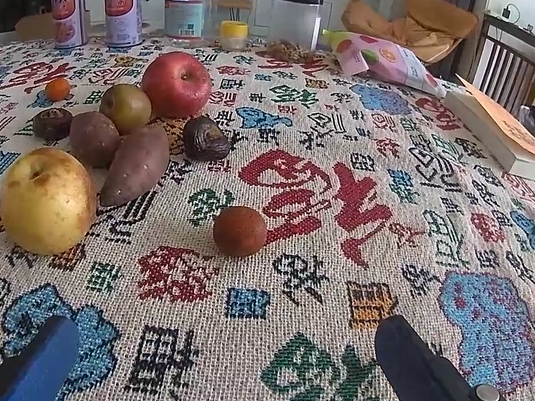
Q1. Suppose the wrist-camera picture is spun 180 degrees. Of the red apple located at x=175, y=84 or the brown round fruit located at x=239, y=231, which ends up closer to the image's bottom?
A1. The red apple

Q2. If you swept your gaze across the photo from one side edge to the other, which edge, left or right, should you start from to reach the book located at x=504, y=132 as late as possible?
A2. Left

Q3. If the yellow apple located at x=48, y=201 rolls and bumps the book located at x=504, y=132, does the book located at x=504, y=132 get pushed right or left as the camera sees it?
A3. Right

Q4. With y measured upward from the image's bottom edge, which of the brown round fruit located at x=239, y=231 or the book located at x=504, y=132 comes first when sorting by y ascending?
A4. The brown round fruit

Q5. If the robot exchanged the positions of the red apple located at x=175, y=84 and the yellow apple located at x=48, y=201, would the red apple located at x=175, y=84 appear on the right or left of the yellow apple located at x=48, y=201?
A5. Left

